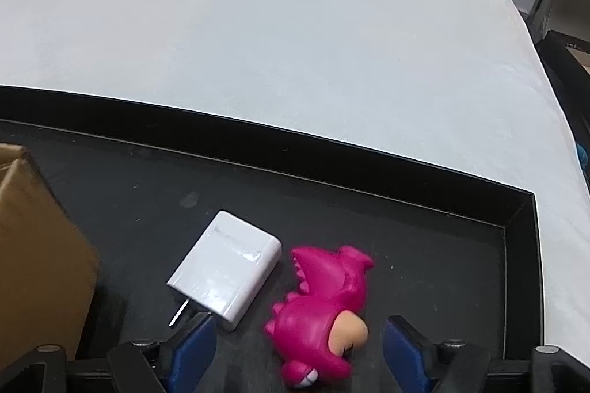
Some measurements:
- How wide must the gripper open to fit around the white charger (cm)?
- Just about 3.9 centimeters.
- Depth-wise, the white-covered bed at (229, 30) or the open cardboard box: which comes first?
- That would be the open cardboard box.
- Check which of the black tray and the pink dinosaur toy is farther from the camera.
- The black tray is further.
